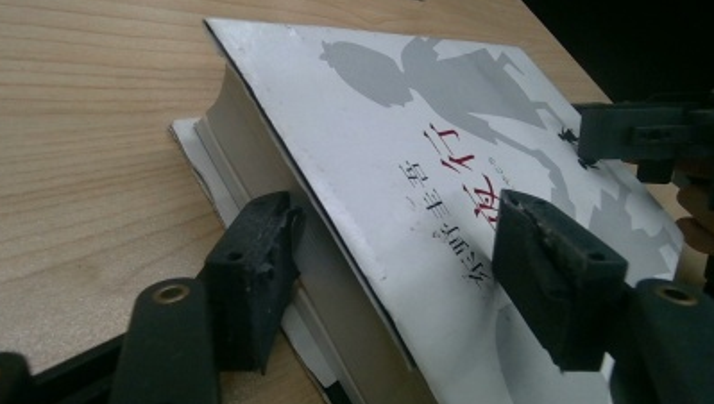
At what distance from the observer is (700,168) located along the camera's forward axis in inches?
8.48

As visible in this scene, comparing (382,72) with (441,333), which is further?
(382,72)

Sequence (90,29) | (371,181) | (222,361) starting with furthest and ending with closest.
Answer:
(90,29) → (371,181) → (222,361)

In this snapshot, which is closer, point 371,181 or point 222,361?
point 222,361

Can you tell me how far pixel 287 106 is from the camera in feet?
0.30

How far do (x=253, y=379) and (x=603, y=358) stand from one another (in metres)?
0.08

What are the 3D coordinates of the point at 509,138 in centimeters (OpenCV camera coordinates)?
(6.7, -2.8, 17.1)

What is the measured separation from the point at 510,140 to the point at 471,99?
25mm

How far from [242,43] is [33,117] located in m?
0.07

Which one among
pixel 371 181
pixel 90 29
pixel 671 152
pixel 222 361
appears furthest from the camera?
pixel 671 152

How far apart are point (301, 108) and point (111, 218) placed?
2.38 inches

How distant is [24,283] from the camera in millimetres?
87

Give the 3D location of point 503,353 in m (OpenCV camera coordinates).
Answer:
(0.033, 0.034, 0.087)

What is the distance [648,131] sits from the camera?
18.3 centimetres

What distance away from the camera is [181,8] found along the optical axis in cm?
16.3

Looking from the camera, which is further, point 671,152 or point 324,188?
point 671,152

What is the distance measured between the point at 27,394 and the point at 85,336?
0.04 meters

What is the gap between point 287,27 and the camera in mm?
109

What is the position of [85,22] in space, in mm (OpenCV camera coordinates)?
(-95, -63, 133)

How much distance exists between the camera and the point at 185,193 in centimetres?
11.8

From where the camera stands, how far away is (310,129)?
0.296 feet

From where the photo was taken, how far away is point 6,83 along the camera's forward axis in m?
0.11

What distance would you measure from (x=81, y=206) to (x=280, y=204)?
57 mm
